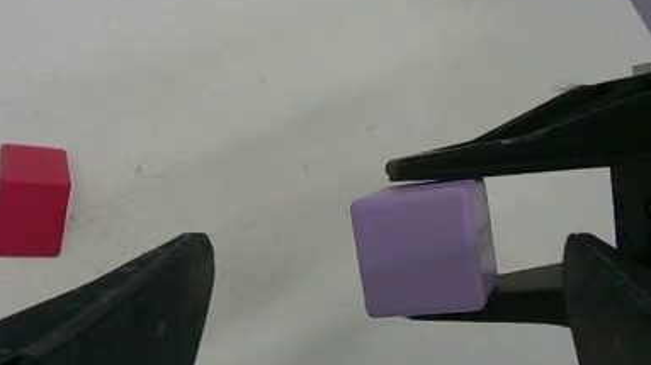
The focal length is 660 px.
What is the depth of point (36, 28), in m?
0.362
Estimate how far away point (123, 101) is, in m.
0.374
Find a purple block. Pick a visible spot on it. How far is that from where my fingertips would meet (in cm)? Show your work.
Where the fingertips would meet: pixel (380, 279), depth ≈ 14.8 cm
Purple block: pixel (424, 236), depth ≈ 16.2 cm
Ahead = object depth - fingertip depth = 16.2 - 14.8 = 1.4 cm
Right of the fingertips ≈ 1.0 cm
Down from the fingertips ≈ -0.8 cm
Total distance = √(ahead² + right² + down²) = √(1.4² + 1.0² + (-0.8)²) = 1.9 cm
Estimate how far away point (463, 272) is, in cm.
16.1
